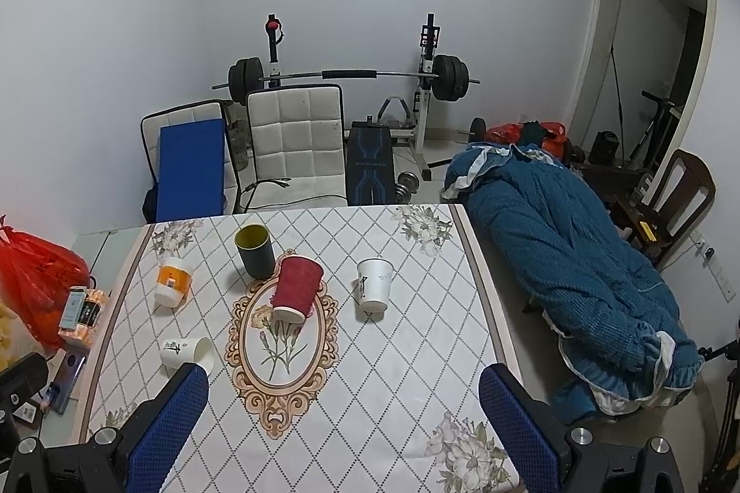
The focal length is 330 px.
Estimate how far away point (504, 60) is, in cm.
185.8
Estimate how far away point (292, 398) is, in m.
0.518
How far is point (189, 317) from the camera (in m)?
0.616
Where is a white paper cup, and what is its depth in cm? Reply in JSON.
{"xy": [373, 284], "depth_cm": 59.4}
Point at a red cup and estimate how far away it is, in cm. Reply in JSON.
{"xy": [297, 289], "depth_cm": 58.1}
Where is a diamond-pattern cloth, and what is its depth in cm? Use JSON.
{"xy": [399, 389], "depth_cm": 52.5}
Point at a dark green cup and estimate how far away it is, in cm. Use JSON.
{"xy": [254, 250], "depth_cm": 59.6}
